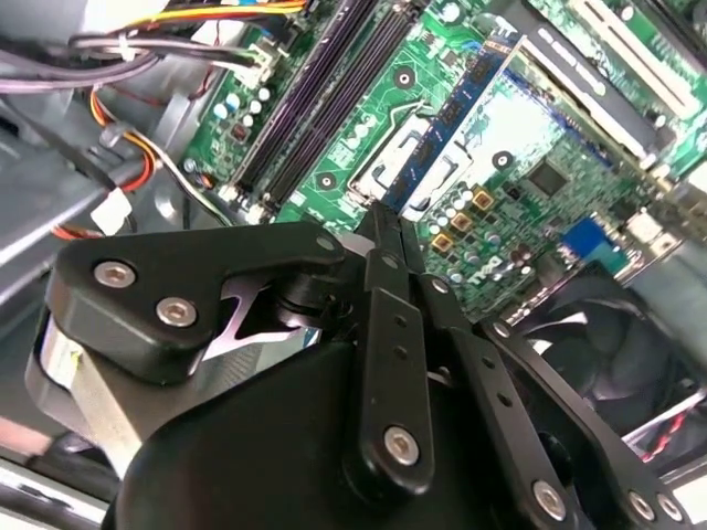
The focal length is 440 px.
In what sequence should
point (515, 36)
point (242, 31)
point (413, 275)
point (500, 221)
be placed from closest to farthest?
point (413, 275) → point (515, 36) → point (242, 31) → point (500, 221)

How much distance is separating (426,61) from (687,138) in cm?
15.5

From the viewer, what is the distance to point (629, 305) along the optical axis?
0.659ft

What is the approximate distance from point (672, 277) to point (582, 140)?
0.09 metres

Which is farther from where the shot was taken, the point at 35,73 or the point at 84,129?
the point at 84,129

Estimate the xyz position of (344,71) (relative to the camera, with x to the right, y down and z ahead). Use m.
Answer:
(-0.004, -0.103, 0.235)

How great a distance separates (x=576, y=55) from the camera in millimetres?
167

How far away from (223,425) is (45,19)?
295mm

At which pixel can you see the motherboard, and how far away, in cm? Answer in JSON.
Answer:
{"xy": [542, 166], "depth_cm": 25.7}

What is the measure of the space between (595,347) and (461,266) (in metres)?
0.11

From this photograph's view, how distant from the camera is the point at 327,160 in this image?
26.5 centimetres

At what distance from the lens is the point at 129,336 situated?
0.07 m

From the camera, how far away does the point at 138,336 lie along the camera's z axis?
2.68 inches

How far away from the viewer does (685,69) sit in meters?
0.23

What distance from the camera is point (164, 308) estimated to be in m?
0.07

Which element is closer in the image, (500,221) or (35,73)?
(35,73)

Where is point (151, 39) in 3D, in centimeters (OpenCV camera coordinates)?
(-8.6, -9.5, 18.5)

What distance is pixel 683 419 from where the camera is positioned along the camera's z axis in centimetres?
15.8
